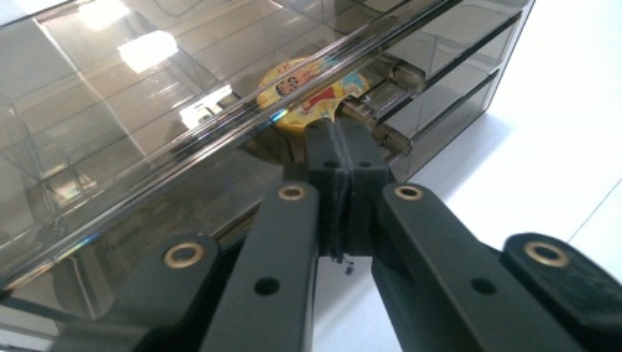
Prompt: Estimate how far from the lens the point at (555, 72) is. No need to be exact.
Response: Approx. 0.23 m

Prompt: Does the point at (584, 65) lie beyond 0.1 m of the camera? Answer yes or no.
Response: Yes

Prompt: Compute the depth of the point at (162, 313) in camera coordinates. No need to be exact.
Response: Approx. 0.05 m

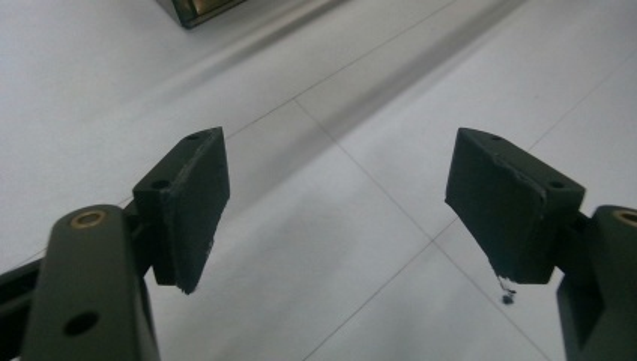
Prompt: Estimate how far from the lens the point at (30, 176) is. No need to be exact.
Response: Approx. 0.14 m

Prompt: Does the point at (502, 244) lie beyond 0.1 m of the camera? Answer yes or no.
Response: No

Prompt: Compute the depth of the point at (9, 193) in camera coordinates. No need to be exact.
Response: Approx. 0.13 m

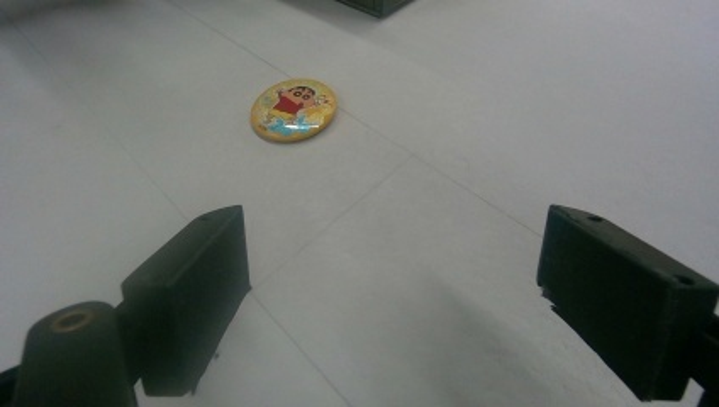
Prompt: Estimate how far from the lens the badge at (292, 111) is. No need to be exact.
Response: Approx. 0.18 m

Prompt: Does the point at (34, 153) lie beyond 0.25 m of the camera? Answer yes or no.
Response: No

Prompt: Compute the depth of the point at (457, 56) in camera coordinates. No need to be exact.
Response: Approx. 0.21 m

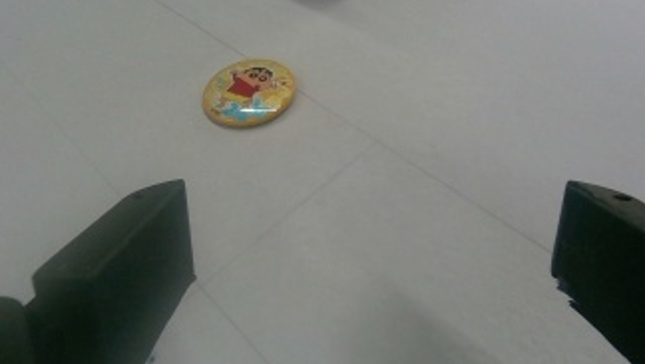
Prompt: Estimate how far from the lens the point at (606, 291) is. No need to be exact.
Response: Approx. 0.08 m

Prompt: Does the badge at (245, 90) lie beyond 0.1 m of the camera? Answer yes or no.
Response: Yes

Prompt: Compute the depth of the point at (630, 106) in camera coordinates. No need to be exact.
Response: Approx. 0.19 m

